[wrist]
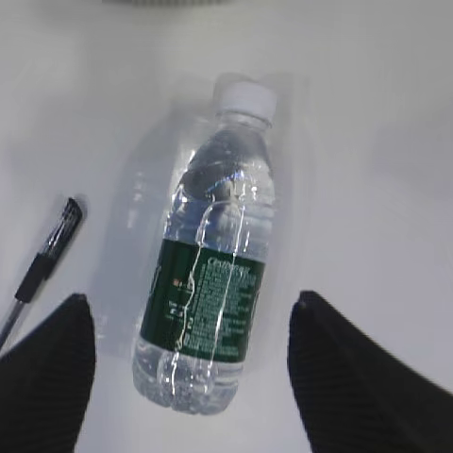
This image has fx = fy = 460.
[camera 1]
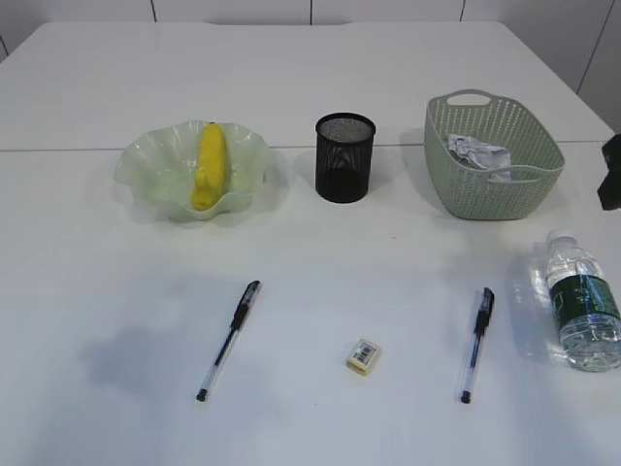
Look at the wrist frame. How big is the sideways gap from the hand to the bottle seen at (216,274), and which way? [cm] 1.5 right
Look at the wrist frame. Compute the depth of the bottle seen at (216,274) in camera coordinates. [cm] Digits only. 23.6
